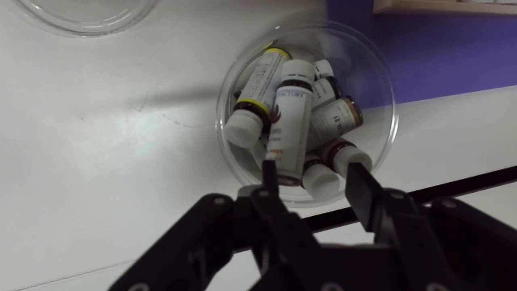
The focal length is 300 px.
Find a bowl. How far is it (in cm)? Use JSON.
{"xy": [316, 41], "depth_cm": 24.6}
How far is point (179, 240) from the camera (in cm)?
9.5
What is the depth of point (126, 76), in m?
0.229
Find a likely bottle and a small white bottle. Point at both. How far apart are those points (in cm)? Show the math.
Likely bottle: pixel (340, 152), depth ≈ 19.3 cm
Small white bottle: pixel (320, 180), depth ≈ 18.7 cm
Gap across the image ≈ 2.2 cm
Depth gap = 19.3 − 18.7 = 0.6 cm
Total distance = √(gap across the image² + depth gap²) = √(2.2² + 0.6²) = 2.3 cm
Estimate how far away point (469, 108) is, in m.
0.282
